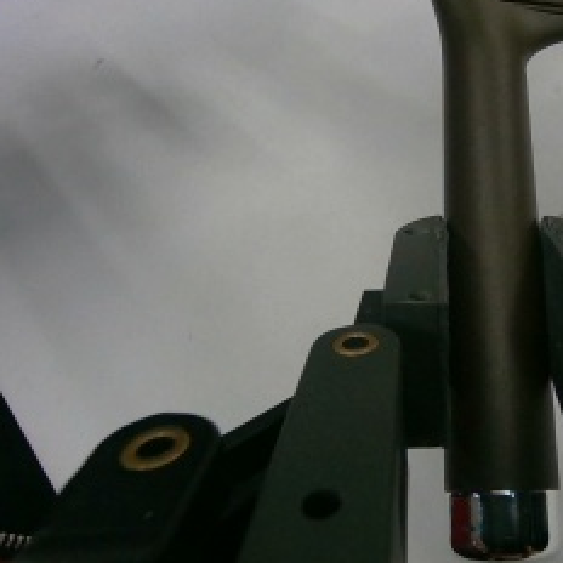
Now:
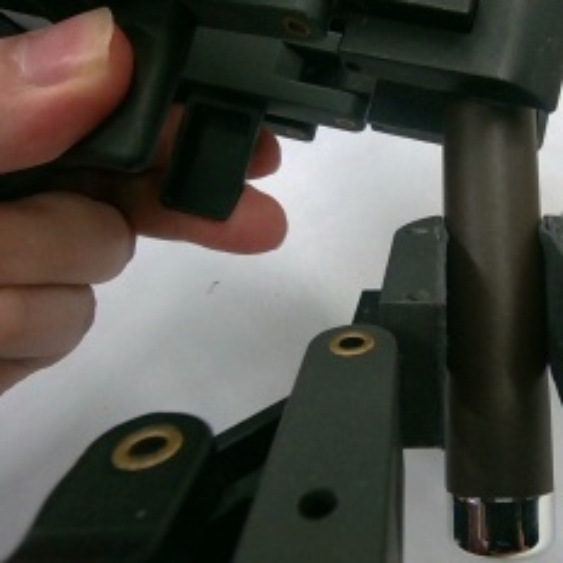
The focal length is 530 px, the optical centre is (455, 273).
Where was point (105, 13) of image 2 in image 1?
out of view
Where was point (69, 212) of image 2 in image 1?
out of view
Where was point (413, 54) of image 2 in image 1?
moved
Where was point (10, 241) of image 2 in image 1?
out of view
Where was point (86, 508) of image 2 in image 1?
on the gripper
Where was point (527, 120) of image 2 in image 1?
moved
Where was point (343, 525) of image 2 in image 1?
on the gripper
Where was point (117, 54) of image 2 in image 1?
out of view
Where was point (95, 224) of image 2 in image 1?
out of view
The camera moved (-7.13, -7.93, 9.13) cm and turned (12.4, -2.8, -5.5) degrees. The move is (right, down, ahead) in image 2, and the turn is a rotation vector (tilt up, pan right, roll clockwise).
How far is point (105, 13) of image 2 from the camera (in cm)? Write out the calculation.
In image 1: out of view, so can't triangulate
Estimated depth ≈ 8.6 cm
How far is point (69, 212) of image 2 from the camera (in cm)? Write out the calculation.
In image 1: out of view, so can't triangulate
Estimated depth ≈ 10.6 cm
